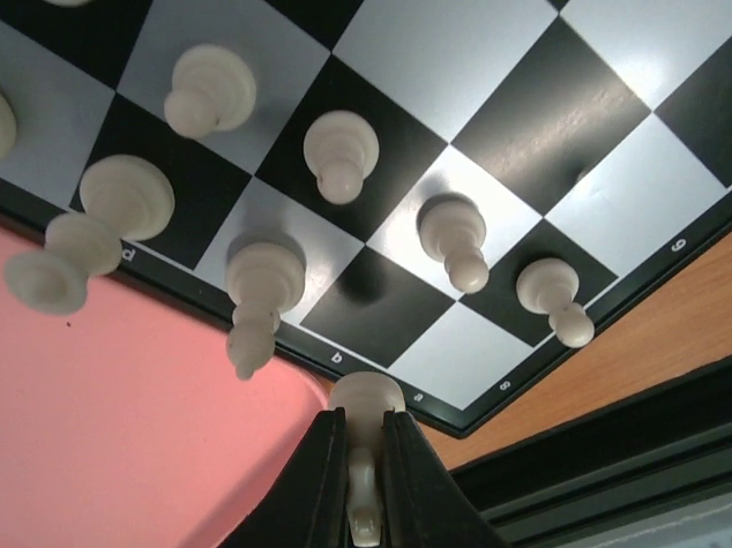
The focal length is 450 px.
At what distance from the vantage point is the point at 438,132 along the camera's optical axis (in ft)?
0.324

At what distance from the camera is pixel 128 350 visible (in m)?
0.147

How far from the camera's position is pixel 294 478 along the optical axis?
6.5 centimetres

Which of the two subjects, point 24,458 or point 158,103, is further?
point 24,458

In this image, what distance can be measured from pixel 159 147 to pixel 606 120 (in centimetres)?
9.8

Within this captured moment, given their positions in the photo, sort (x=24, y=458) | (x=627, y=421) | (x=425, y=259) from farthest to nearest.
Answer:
(x=627, y=421)
(x=24, y=458)
(x=425, y=259)

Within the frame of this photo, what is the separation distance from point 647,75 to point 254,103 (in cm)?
8.2

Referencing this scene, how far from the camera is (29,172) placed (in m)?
0.099

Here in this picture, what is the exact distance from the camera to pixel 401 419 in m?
0.086

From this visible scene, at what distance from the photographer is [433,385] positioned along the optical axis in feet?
0.471

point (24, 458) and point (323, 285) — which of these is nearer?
point (323, 285)

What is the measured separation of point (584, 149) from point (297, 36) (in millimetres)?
67

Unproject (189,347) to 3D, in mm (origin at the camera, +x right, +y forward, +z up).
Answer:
(-58, 147, -24)

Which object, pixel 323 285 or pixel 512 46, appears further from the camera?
pixel 323 285

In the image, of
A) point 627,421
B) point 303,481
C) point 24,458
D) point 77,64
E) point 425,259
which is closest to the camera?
point 303,481

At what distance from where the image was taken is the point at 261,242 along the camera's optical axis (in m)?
0.112

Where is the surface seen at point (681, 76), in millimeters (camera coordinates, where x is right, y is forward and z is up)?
(66, 95, 42)

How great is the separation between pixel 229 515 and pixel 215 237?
0.472ft

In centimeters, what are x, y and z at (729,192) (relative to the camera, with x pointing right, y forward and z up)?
(8.9, 11.1, 2.0)

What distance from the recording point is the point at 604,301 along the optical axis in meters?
0.128

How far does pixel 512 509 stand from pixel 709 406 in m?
0.099

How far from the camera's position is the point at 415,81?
93 mm

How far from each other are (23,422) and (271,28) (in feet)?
0.555
